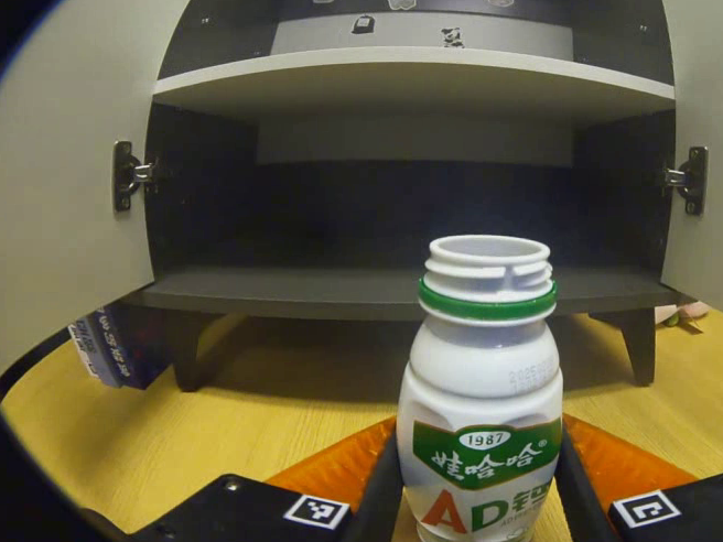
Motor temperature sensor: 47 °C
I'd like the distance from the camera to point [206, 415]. Maybe 30.2 cm.
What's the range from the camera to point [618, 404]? I'd estimate 25.0 cm.
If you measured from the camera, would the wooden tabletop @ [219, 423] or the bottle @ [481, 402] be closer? the bottle
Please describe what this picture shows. A gripper with orange and black fingers holds an uncapped white bottle with a green label in front of a dark, open cabinet with pale doors, which stands on a light wood-look surface.
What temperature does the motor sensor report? 47 °C
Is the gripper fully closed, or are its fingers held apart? The gripper's fingers are held apart, partly open.
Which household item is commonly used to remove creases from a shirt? A clothes iron
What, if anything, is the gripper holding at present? The gripper is holding a white plastic bottle with a green label.
